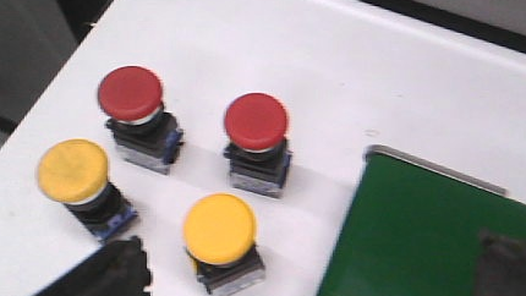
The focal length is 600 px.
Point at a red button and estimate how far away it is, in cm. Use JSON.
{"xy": [257, 119], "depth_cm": 34.6}
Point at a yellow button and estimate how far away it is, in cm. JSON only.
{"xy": [219, 228], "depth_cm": 31.0}
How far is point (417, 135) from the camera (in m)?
0.43
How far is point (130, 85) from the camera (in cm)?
35.5
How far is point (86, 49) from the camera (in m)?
0.46
